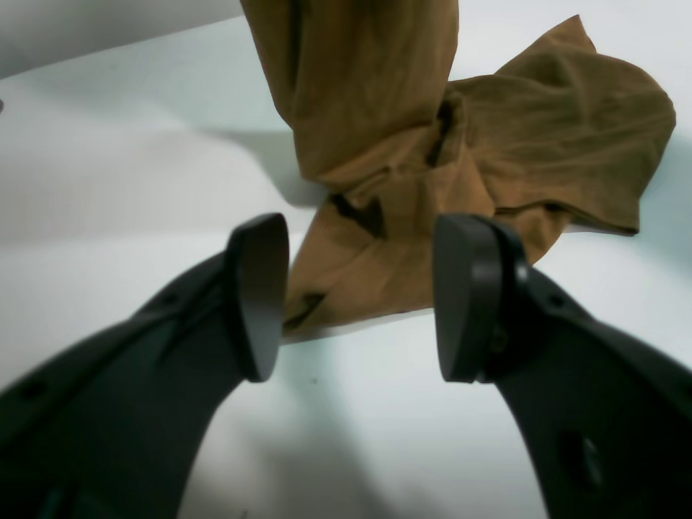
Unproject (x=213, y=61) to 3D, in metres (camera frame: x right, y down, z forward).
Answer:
(-0.140, -0.211, 0.429)

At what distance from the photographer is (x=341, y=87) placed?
20.7 cm

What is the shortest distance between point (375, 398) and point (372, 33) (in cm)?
17.9

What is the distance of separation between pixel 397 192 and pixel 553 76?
0.171 m

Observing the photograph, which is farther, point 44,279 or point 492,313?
point 44,279

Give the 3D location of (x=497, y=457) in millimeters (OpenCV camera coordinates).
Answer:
(68, 89, 171)

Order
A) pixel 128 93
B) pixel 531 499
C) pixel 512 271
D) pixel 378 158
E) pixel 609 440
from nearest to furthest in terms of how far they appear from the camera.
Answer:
pixel 609 440
pixel 512 271
pixel 531 499
pixel 378 158
pixel 128 93

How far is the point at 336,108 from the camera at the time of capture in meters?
0.214

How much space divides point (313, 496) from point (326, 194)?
18.5 centimetres

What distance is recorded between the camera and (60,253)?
11.69 inches

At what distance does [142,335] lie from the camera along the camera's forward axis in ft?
0.229

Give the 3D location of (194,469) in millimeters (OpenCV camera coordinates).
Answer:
(-73, 102, 192)

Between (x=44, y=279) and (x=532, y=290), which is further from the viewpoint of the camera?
(x=44, y=279)

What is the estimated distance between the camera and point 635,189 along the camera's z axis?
23.2 cm

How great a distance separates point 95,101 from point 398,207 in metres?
0.375

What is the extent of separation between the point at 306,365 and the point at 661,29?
0.412 meters

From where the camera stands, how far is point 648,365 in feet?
0.185

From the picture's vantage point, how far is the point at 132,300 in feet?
0.848

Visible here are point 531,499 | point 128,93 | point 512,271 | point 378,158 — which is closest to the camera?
point 512,271

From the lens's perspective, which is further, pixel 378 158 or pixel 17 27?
pixel 17 27

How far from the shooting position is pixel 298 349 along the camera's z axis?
0.717 feet

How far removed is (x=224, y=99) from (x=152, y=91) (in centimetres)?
9.2

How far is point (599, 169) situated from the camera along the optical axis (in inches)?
9.40
